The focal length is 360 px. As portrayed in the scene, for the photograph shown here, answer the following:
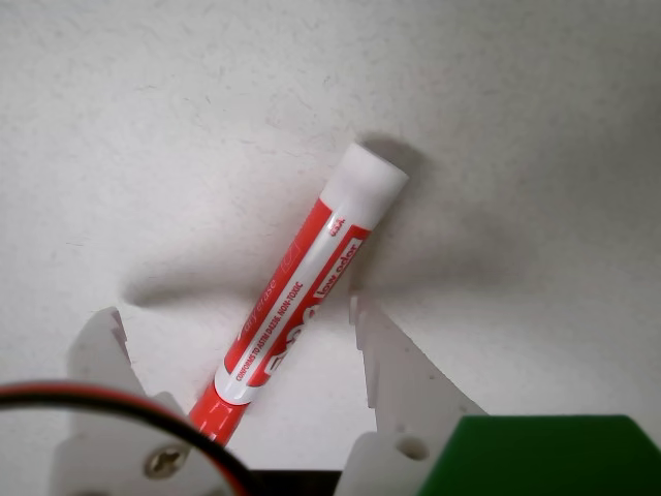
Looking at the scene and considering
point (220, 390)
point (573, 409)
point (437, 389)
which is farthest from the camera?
point (573, 409)

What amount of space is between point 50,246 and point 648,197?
175 millimetres

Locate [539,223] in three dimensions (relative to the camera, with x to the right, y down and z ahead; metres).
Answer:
(0.064, -0.009, 0.110)

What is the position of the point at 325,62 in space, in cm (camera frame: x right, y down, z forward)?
(-0.1, -4.6, 8.7)

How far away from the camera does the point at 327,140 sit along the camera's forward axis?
0.094 m

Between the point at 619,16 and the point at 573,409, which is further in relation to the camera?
the point at 573,409

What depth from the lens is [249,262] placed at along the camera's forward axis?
106 millimetres

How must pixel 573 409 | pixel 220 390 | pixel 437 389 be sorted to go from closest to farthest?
pixel 437 389
pixel 220 390
pixel 573 409

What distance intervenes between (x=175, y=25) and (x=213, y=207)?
4.3 centimetres

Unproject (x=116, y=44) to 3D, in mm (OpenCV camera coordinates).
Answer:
(-48, -47, 81)

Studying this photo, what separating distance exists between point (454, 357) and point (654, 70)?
0.338ft

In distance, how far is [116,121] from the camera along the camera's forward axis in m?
0.087

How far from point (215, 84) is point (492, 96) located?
0.230 feet

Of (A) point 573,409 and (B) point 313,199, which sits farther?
(A) point 573,409

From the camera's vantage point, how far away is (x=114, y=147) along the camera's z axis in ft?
0.292

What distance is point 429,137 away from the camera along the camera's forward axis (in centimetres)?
9.6

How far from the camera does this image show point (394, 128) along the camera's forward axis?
9.5cm

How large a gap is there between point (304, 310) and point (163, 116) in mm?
61

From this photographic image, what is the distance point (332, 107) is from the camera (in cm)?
9.1

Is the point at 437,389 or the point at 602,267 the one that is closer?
the point at 437,389

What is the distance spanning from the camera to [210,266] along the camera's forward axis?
0.105 metres

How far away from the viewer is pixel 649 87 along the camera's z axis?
0.096 metres

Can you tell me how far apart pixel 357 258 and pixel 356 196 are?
2.5 cm
